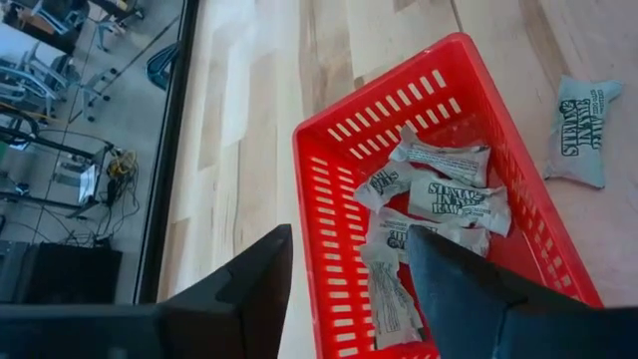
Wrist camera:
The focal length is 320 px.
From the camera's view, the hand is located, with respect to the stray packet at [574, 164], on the left.
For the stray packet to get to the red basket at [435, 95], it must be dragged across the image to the left.
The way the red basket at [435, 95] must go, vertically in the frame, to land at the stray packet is down.
